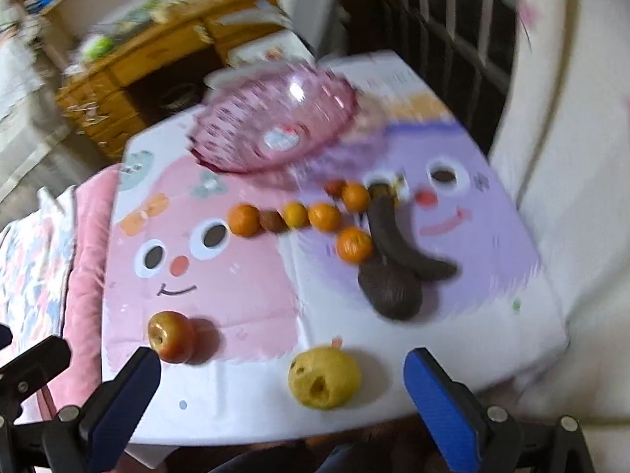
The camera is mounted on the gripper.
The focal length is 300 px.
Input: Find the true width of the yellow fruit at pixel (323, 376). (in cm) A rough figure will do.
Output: Approx. 7 cm.
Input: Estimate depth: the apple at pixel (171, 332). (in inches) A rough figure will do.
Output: Approx. 13 in.
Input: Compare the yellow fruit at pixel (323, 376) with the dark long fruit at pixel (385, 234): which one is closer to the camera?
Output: The yellow fruit.
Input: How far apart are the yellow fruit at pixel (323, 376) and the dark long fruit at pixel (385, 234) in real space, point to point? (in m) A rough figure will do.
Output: Approx. 0.17 m.
